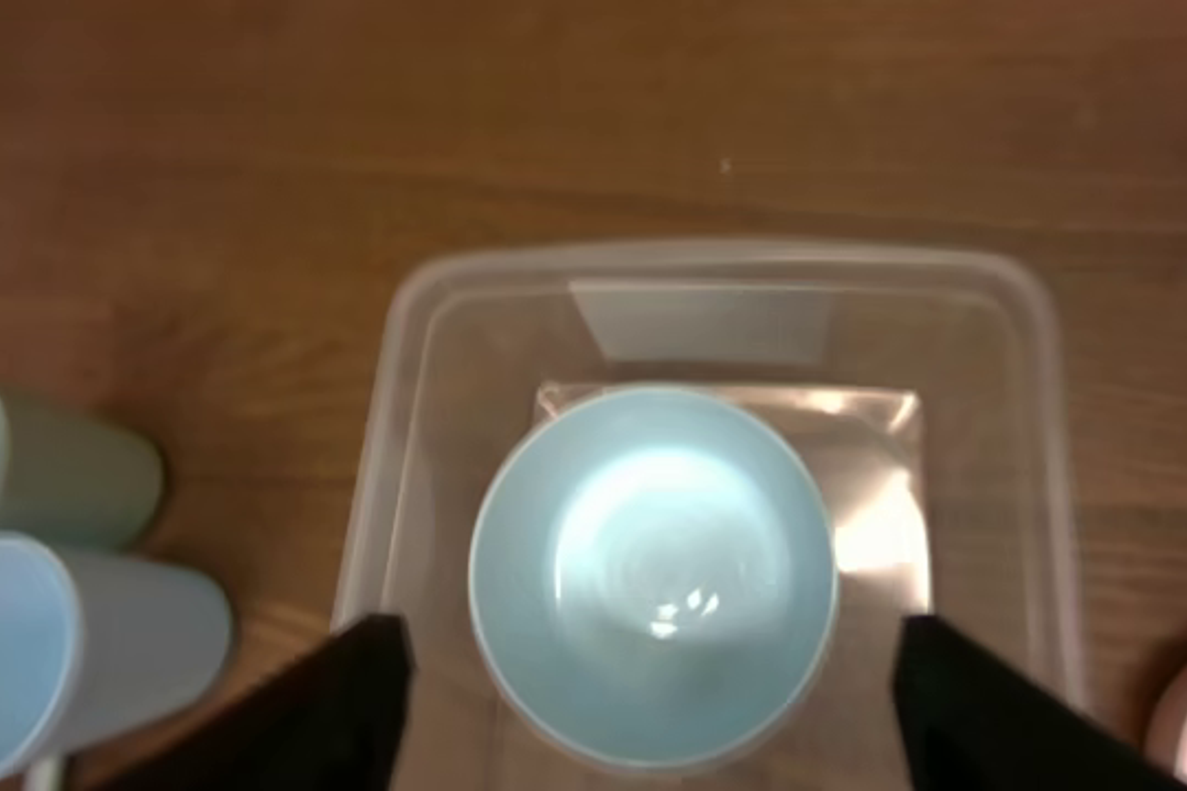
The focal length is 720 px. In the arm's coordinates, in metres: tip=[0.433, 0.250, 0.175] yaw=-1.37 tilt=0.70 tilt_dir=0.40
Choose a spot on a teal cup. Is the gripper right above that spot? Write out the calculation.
Teal cup: at (53, 475)
Going straight down, the gripper lands at: (721, 605)
Gap right in the picture ≈ -0.249 m
Gap up in the picture ≈ 0.046 m
Picture right, in the arm's axes = (cos(yaw), sin(yaw)) = (cos(-1.37), sin(-1.37)) = (0.199, -0.980)
Picture up, in the arm's axes = (-sin(yaw), cos(yaw)) = (0.980, 0.199)
Move = gap right * picture right + gap up * picture up = -0.249 * (0.199, -0.980) + 0.046 * (0.980, 0.199) = (-0.004, 0.253) m
Goal = tip + move = (0.433, 0.250) + (-0.004, 0.253) = (0.429, 0.503) m
Length of the move = sqrt((-0.004)^2 + 0.253^2) = 0.253 m
Lined up (within 0.02 m)? 0.253 >= 0.02, so no
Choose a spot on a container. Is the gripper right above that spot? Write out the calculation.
Container: at (878, 343)
Going straight down, the gripper lands at: (721, 605)
Gap right in the picture ≈ 0.063 m
Gap up in the picture ≈ 0.100 m
Picture right, in the arm's axes = (cos(yaw), sin(yaw)) = (cos(-1.37), sin(-1.37)) = (0.199, -0.980)
Picture up, in the arm's axes = (-sin(yaw), cos(yaw)) = (0.980, 0.199)
Move = gap right * picture right + gap up * picture up = 0.063 * (0.199, -0.980) + 0.100 * (0.980, 0.199) = (0.111, -0.042) m
Goal = tip + move = (0.433, 0.250) + (0.111, -0.042) = (0.544, 0.208) m
Length of the move = sqrt(0.111^2 + (-0.042)^2) = 0.119 m
Lined up (within 0.02 m)? 0.119 >= 0.02, so no
